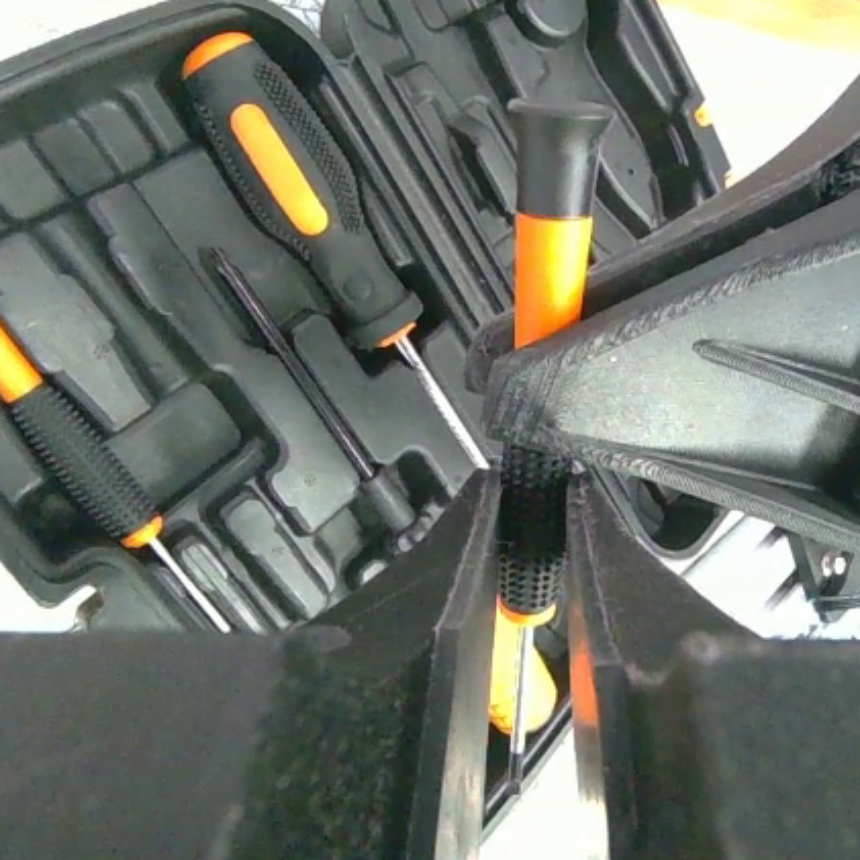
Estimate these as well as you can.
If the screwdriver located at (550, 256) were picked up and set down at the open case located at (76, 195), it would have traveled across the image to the left.
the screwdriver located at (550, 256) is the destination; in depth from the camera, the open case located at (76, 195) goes closer
